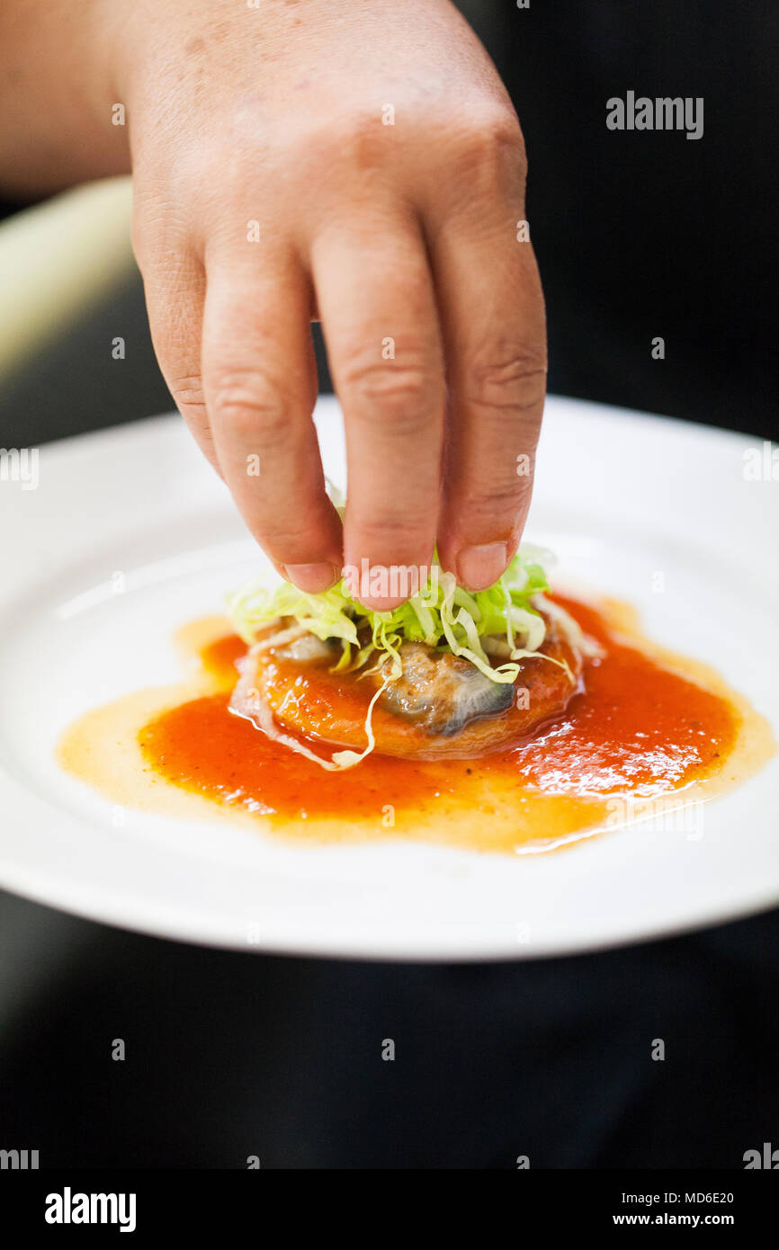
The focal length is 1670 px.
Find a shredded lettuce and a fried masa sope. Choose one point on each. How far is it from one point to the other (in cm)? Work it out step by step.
Shredded lettuce: at (410, 619), depth ≈ 37.8 cm
Fried masa sope: at (407, 667), depth ≈ 37.5 cm
Difference in the image plane ≈ 1.1 cm
Depth difference = 37.8 - 37.5 = 0.3 cm
Distance = sqrt(difference in the image plane^2 + depth difference^2) = sqrt(1.1^2 + 0.3^2) = 1.1 cm
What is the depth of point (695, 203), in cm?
50.3
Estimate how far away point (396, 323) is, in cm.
28.6
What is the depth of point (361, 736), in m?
0.37
